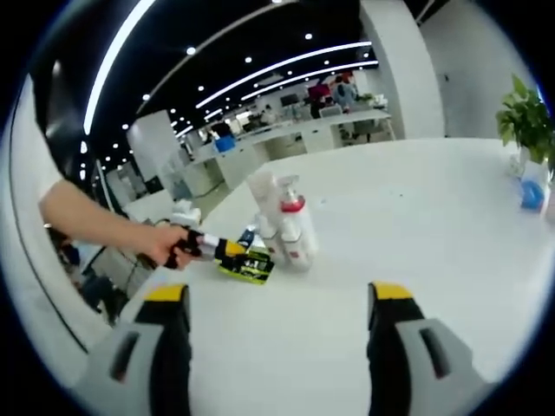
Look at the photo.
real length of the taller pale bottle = 4 inches
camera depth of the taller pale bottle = 12 inches
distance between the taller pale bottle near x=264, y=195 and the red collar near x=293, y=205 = 2 inches
